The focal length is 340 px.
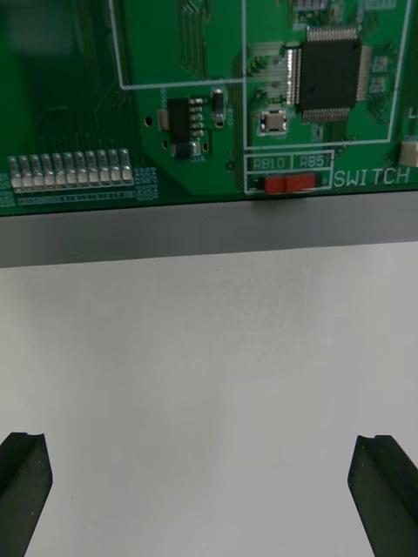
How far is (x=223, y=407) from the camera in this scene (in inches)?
10.23

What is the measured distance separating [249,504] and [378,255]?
23.3cm

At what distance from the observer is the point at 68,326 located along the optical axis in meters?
0.233

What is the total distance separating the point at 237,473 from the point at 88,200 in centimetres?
28.0

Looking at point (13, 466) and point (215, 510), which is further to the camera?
point (215, 510)

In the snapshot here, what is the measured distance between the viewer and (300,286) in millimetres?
229

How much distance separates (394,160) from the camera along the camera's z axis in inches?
2.47

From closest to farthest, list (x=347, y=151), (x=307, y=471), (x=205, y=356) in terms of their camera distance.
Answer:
1. (x=347, y=151)
2. (x=205, y=356)
3. (x=307, y=471)

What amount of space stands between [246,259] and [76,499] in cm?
24.3

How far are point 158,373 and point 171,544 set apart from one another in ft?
0.596

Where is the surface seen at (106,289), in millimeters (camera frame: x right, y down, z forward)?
(-63, 6, 223)

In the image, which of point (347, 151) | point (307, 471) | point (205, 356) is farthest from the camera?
point (307, 471)

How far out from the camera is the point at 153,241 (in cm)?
6.7

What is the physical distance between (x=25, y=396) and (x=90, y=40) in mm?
260

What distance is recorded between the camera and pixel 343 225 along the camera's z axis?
0.067 meters

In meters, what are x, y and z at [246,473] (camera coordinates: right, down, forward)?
(0.034, 0.160, 0.278)

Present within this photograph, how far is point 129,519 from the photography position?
290 millimetres

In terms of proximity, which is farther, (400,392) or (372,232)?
(400,392)

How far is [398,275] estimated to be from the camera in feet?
0.753

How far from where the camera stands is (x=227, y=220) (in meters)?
0.066

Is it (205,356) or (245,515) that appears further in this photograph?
(245,515)

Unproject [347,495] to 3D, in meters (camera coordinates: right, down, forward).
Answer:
(0.127, 0.192, 0.300)
